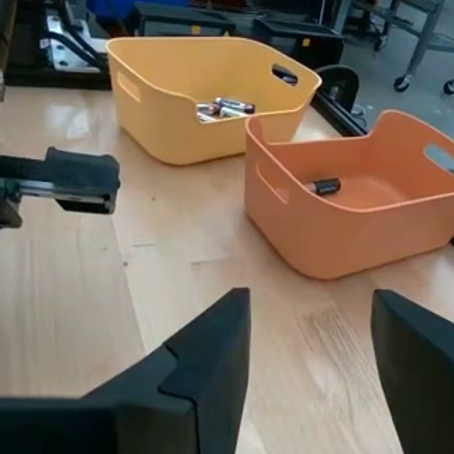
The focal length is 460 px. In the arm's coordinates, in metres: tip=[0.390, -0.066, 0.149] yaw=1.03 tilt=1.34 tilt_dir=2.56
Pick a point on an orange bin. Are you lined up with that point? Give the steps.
Orange bin: at (416, 209)
Spot straight below the gripper: below the image
Gap right in the image ≈ 0.109 m
Gap up in the image ≈ 0.199 m
Image right, in the arm's axes = (cos(yaw), sin(yaw)) = (cos(1.03), sin(1.03)) = (0.515, 0.857)
Image up, in the arm's axes = (-sin(yaw), cos(yaw)) = (-0.857, 0.515)
Move = gap right × image right + gap up × image up = 0.109 × (0.515, 0.857) + 0.199 × (-0.857, 0.515) = (-0.114, 0.196) m
Target = tip + move = (0.390, -0.066) + (-0.114, 0.196) = (0.276, 0.130) m
Distance to move = √((-0.114)² + 0.196²) = 0.227 m
Lined up (within 0.02 m)? 0.227 ≥ 0.02, so no
